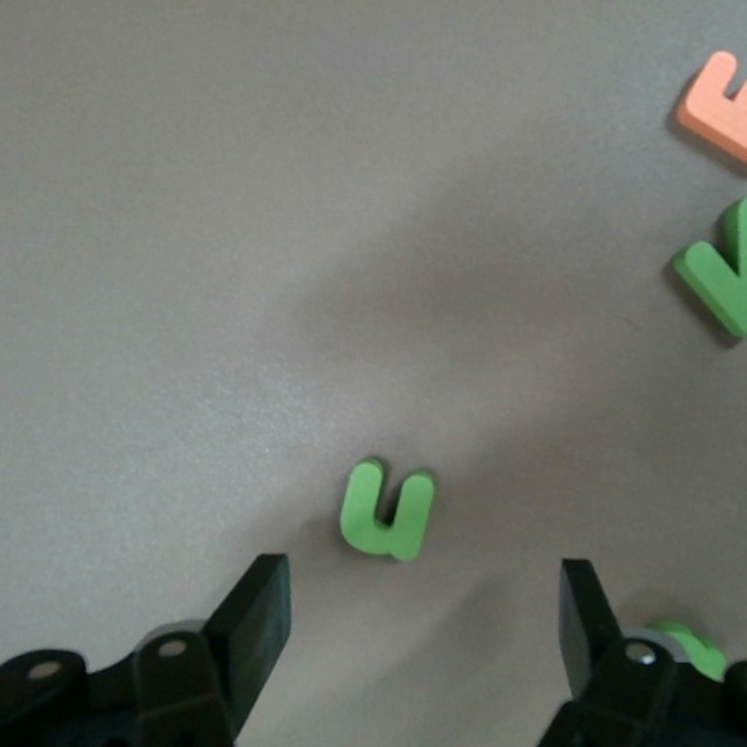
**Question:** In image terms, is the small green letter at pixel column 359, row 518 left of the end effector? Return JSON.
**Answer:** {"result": true}

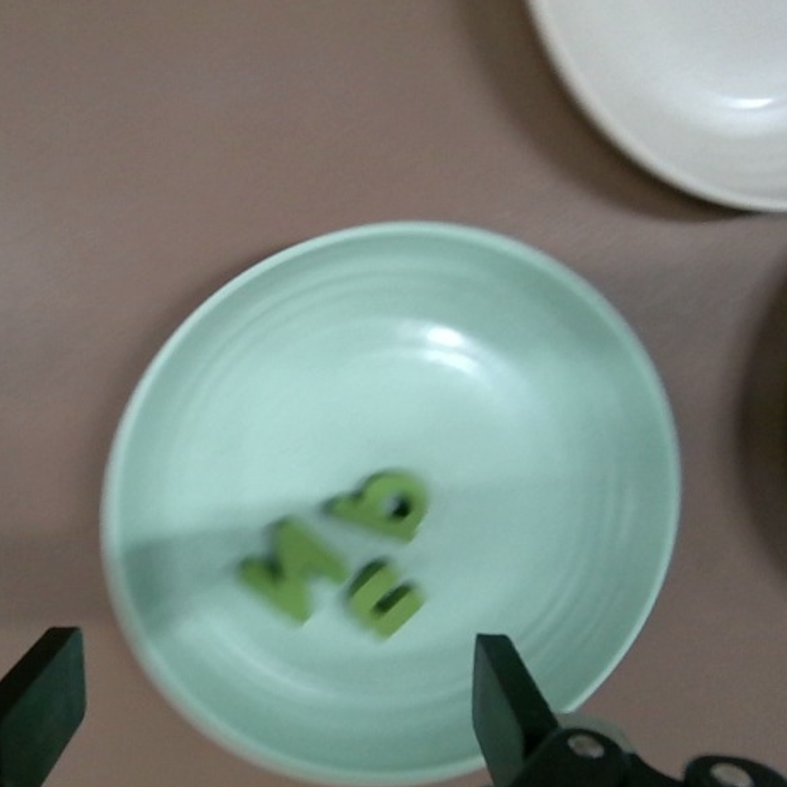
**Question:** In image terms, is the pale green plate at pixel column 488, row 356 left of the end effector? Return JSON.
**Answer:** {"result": false}

